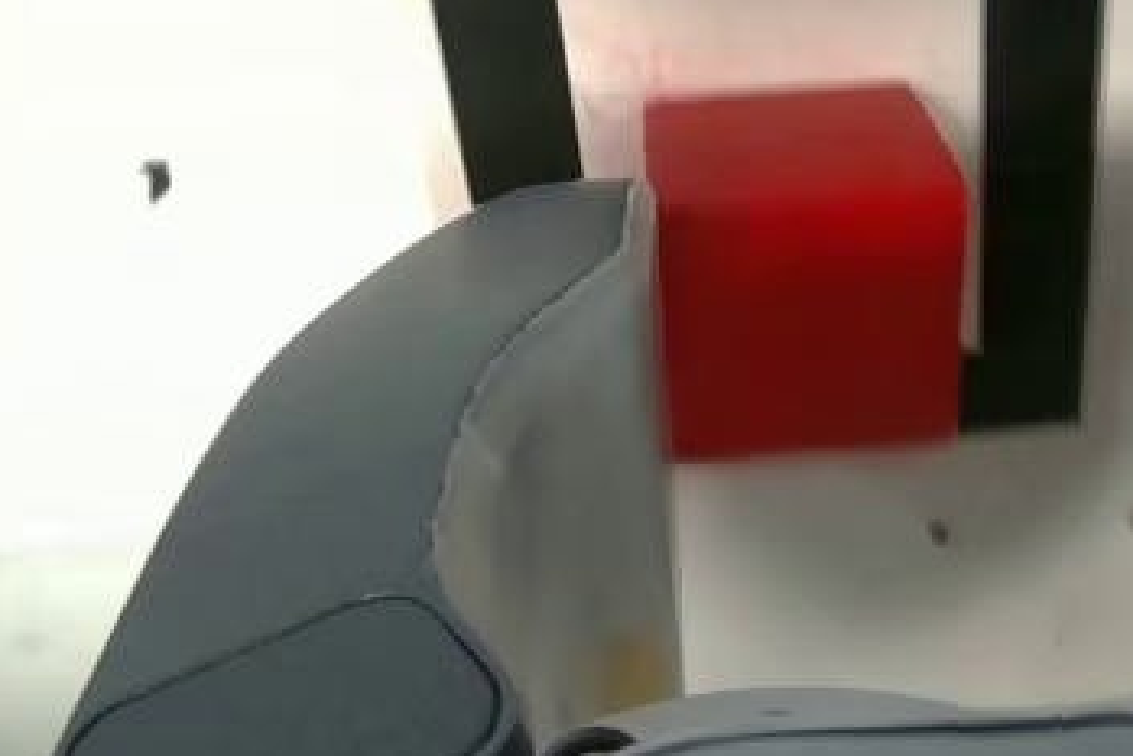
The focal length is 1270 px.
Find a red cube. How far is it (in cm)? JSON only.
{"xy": [816, 209], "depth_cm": 15.5}
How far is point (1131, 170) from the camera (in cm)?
19.8
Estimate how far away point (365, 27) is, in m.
0.18
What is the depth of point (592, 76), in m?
0.19
